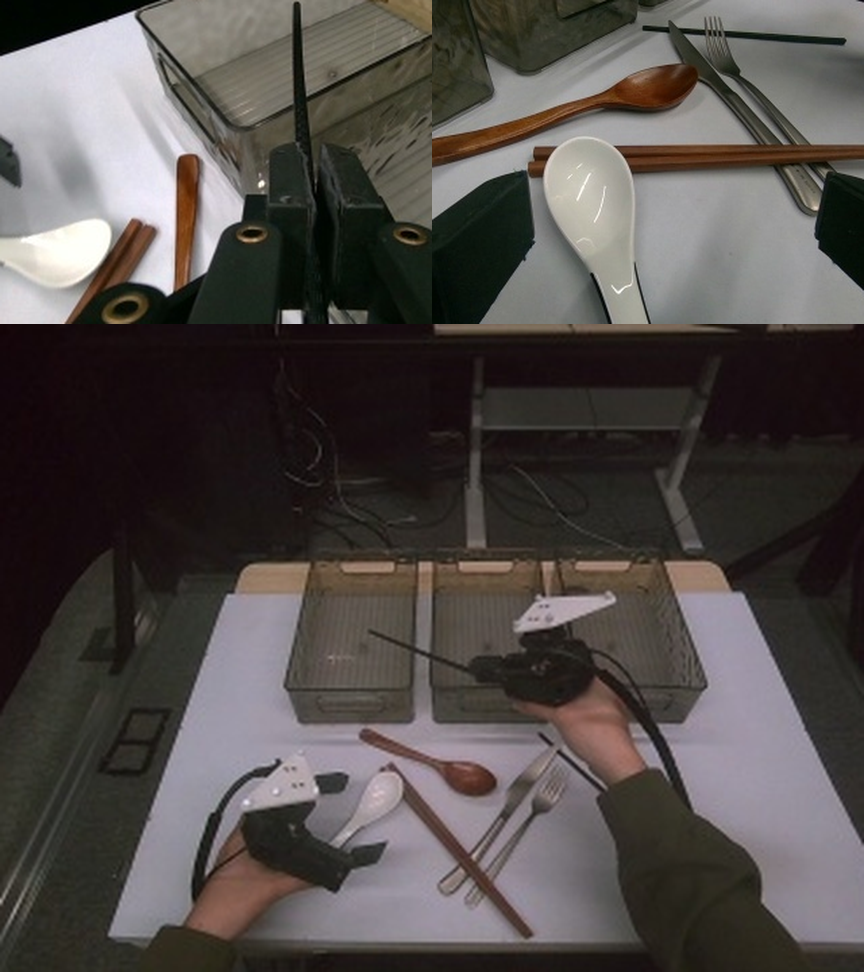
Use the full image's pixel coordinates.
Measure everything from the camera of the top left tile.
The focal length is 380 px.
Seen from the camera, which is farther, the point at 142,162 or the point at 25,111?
the point at 25,111

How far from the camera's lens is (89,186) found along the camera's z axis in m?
0.287

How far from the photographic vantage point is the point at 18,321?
0.233m

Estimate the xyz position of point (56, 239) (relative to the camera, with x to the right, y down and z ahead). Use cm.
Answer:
(-9.6, 4.7, 25.1)

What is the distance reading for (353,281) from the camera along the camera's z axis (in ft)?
0.240

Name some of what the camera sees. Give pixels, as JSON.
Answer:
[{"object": "black chopstick", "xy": [299, 74]}]

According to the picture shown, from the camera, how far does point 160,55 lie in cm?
26.8

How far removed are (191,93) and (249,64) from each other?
0.129 meters

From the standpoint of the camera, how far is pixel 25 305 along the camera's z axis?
239 mm

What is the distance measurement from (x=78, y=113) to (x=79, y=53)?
93mm

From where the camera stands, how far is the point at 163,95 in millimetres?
339

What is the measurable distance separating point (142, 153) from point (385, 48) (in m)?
0.235

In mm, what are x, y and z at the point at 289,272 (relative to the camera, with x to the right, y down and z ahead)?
(15, 22, 76)

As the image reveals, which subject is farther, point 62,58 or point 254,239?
point 62,58

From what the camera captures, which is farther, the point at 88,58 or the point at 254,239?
the point at 88,58

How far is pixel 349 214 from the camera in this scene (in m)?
0.070

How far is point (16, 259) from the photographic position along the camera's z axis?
24.6cm

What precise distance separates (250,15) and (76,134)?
7.07 inches
